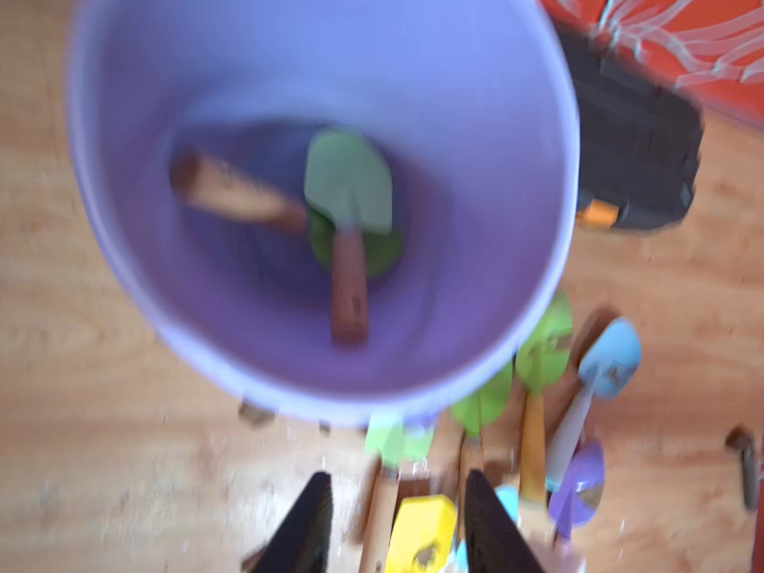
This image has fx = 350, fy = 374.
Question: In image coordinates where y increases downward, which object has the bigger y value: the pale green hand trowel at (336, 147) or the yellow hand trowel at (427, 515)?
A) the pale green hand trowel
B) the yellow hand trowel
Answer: B

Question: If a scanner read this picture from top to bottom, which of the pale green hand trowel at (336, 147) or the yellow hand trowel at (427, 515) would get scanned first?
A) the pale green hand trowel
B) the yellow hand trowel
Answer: A

